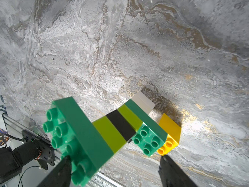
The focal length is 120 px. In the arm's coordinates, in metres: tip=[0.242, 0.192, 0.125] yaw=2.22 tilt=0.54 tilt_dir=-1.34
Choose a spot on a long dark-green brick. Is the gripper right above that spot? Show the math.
Long dark-green brick: at (80, 129)
Where the gripper would land: (141, 129)
Gap right in the picture ≈ -0.025 m
Gap up in the picture ≈ 0.025 m
Picture right, in the arm's axes = (cos(yaw), sin(yaw)) = (cos(2.22), sin(2.22)) = (-0.605, 0.797)
Picture up, in the arm's axes = (-sin(yaw), cos(yaw)) = (-0.797, -0.605)
Move = gap right * picture right + gap up * picture up = -0.025 * (-0.605, 0.797) + 0.025 * (-0.797, -0.605) = (-0.005, -0.035) m
Goal = tip + move = (0.242, 0.192) + (-0.005, -0.035) = (0.237, 0.157) m
Length of the move = sqrt((-0.005)^2 + (-0.035)^2) = 0.035 m
Lined up (within 0.02 m)? 0.035 >= 0.02, so no
